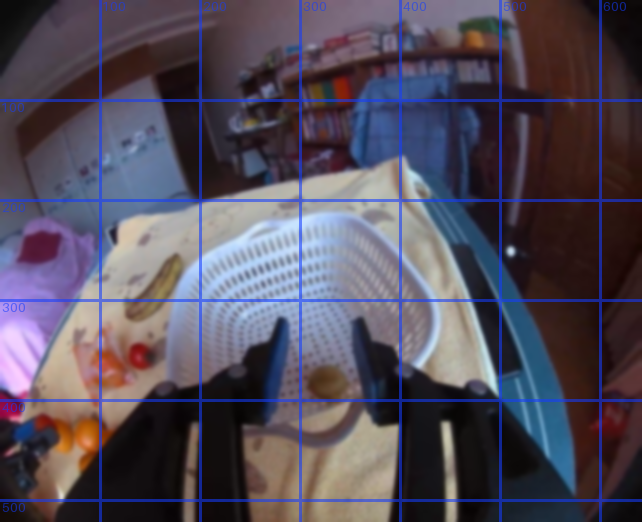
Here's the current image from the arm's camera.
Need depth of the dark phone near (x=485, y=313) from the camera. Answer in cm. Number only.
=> 18.1
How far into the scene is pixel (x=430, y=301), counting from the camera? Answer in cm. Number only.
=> 12.5
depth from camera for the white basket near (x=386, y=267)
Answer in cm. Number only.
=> 17.7
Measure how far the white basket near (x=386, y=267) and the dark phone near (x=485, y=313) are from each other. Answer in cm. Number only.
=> 10.9
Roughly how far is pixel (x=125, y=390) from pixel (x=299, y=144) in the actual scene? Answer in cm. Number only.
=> 202.9
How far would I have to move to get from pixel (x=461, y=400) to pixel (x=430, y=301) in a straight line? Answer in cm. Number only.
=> 7.0
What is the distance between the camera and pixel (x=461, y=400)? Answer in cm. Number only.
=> 6.1
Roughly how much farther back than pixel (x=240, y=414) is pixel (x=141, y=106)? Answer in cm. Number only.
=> 216.9
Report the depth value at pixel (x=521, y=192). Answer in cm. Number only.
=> 80.9
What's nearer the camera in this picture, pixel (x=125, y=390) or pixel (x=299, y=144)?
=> pixel (x=125, y=390)
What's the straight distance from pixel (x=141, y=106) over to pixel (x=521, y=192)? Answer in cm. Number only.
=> 411.7
